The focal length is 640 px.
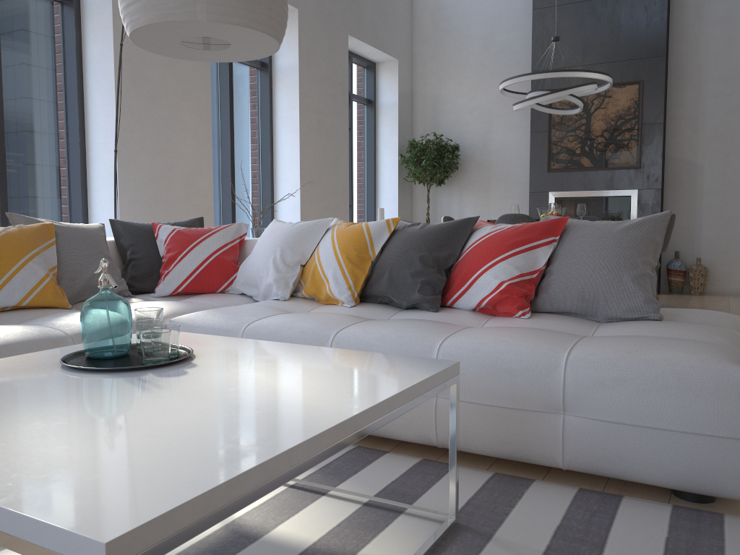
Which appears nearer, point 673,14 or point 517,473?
point 517,473

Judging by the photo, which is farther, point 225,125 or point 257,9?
point 225,125

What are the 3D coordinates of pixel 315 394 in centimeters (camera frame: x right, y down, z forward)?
(-11, 24, 134)

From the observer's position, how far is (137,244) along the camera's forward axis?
353 cm

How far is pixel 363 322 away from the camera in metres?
2.47

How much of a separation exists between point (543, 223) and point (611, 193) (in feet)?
17.4

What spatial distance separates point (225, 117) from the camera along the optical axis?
623 centimetres

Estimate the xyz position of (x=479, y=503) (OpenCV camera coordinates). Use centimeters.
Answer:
(31, 64, 181)

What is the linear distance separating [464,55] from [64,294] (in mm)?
6943

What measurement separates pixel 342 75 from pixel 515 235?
5223 millimetres

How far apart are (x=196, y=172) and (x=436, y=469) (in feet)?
13.1

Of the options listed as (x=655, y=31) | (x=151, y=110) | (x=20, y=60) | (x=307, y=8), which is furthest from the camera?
(x=655, y=31)

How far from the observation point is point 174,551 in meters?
1.55

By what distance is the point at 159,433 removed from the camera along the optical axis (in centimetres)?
109

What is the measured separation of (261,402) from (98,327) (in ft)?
2.08

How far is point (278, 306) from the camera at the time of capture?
9.65 feet

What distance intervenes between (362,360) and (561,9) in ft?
23.7

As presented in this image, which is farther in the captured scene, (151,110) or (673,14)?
(673,14)

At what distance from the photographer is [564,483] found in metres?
1.98

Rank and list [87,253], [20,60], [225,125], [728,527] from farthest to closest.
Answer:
1. [225,125]
2. [20,60]
3. [87,253]
4. [728,527]

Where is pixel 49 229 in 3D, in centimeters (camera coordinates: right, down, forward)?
(-153, -23, 306)

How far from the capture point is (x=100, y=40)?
466cm

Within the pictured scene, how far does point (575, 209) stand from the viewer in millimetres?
7712
